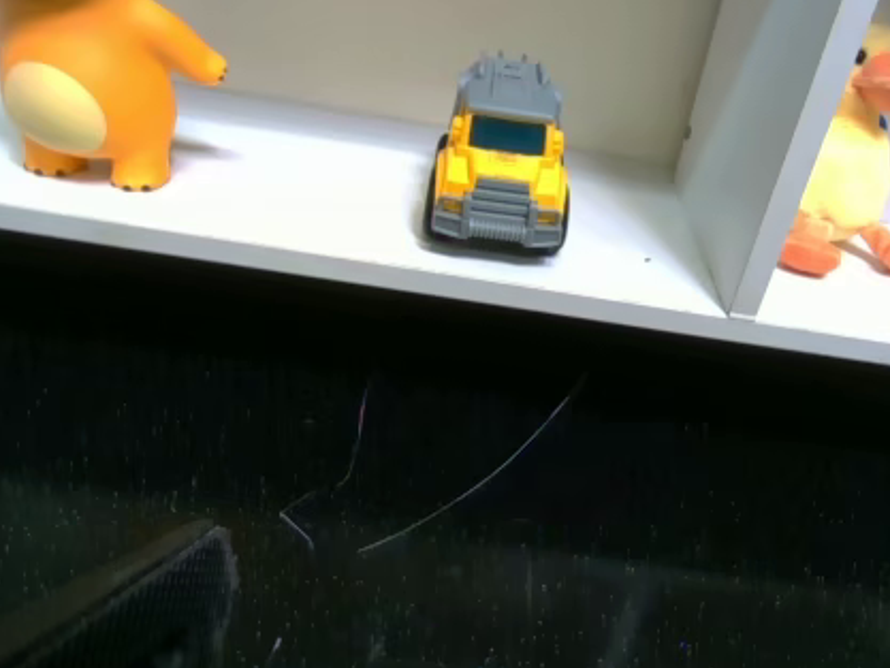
### More than 13 cm wide: is that true of the yellow-and-grey toy truck?
No

